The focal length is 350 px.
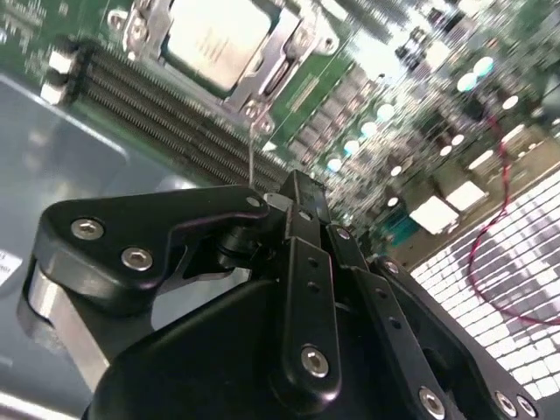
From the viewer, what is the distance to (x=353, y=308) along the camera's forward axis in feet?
0.311

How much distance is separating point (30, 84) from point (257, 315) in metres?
0.214

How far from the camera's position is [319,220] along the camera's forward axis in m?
0.135

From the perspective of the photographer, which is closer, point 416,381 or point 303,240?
point 416,381

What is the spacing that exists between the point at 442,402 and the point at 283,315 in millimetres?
35

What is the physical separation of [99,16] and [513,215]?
9.25 inches

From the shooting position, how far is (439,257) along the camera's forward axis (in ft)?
0.650

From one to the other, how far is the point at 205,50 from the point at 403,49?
0.099 meters

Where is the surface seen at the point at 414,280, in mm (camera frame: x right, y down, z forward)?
(47, 26, 121)

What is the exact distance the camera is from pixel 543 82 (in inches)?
6.93

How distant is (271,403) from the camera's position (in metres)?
0.061

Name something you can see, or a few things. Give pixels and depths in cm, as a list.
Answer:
- socket (285, 69): 18.1 cm
- cpu (214, 39): 17.2 cm

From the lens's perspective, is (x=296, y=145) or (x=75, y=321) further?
(x=296, y=145)

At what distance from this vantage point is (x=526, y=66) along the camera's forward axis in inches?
6.80

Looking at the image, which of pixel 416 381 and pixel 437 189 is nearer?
pixel 416 381

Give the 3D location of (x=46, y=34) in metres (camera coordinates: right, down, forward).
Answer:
(-0.126, -0.094, 0.187)

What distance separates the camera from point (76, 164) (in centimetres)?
19.0

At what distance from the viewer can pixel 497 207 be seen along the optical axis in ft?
0.592
